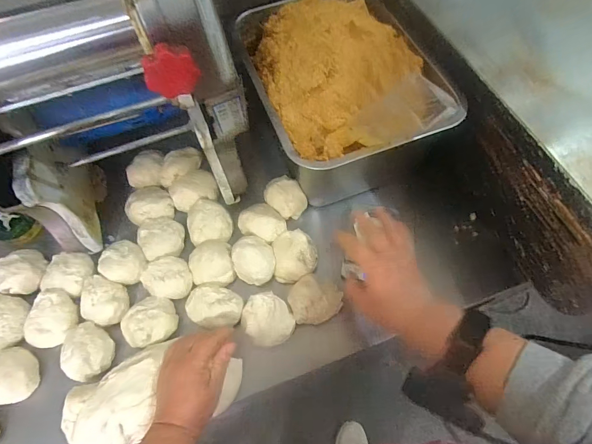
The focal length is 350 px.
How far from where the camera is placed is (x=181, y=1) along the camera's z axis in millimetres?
287

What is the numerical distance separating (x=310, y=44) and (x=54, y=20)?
0.338m

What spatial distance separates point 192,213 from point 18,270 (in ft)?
0.829

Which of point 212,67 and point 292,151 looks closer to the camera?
point 212,67

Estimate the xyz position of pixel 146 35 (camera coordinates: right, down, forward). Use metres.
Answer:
(-0.124, -0.155, 0.288)

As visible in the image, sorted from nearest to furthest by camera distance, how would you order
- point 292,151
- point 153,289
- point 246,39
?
point 292,151 < point 153,289 < point 246,39

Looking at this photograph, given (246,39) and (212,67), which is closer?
(212,67)

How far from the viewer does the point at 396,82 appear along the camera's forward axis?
512 millimetres

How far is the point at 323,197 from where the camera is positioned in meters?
0.597

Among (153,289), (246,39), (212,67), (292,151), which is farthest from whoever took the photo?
(246,39)

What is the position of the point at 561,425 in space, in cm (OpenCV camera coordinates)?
(20.0, 15.3, 26.1)

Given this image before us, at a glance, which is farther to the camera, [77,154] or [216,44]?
[77,154]

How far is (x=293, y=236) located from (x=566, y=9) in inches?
21.37

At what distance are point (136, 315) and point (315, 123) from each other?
1.213 ft

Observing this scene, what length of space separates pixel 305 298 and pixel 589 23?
1.933 feet

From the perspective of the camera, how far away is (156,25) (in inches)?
11.29

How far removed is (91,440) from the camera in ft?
1.331

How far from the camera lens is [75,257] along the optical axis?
0.521 metres

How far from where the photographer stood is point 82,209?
50.6 cm

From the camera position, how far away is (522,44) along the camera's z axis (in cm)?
50.4

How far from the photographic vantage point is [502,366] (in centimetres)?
30.4

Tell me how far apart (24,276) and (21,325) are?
0.223 feet

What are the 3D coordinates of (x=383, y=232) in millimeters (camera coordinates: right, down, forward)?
(107, 13, 422)
